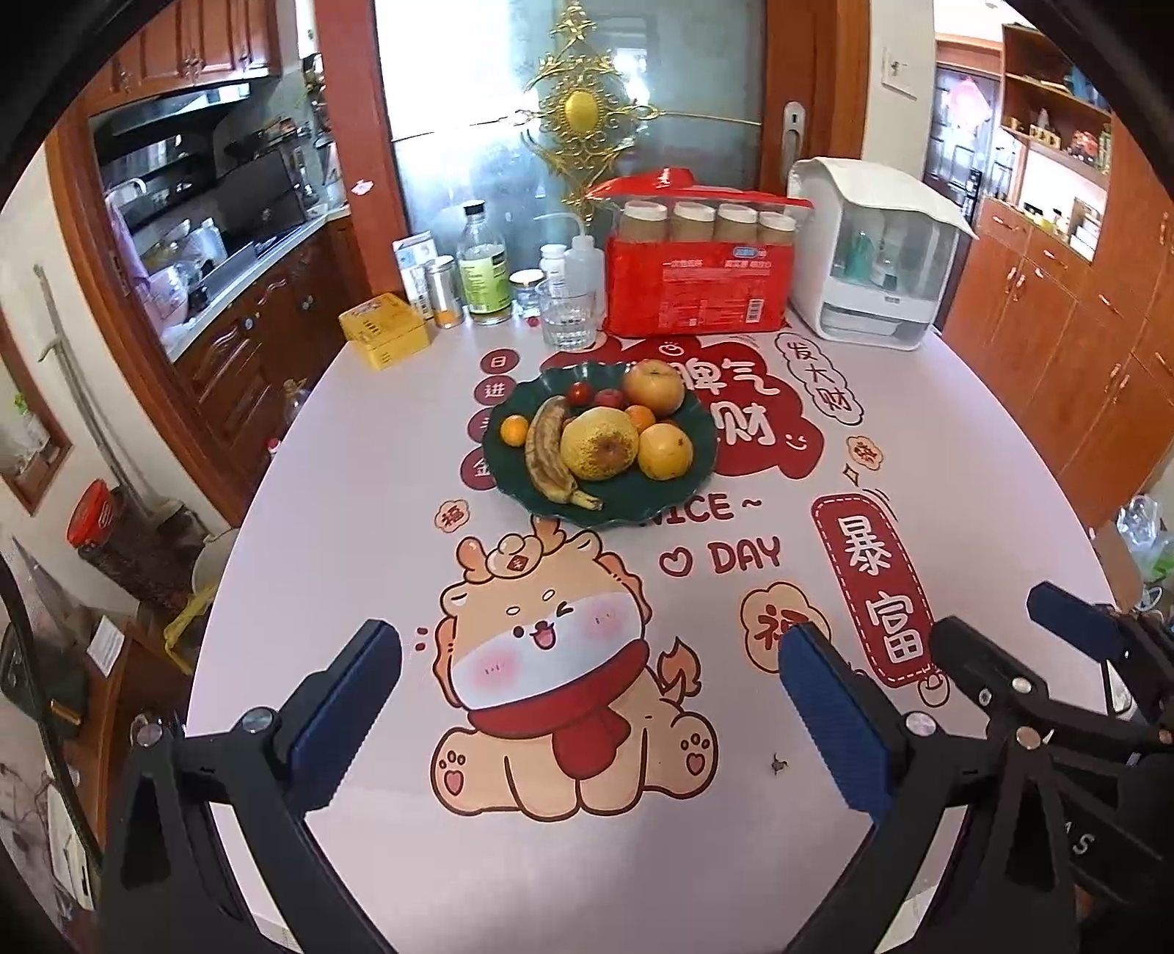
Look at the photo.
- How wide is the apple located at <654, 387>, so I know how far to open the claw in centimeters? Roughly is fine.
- 7 centimetres.
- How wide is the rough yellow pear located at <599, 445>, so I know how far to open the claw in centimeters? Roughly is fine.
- 7 centimetres.
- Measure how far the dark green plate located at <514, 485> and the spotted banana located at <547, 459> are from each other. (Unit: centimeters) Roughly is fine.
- 4 centimetres.
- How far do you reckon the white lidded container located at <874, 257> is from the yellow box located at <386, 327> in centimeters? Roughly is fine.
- 75 centimetres.
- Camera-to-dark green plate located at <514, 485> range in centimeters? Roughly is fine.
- 42 centimetres.
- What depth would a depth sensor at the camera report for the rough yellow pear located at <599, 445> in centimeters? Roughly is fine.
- 39 centimetres.
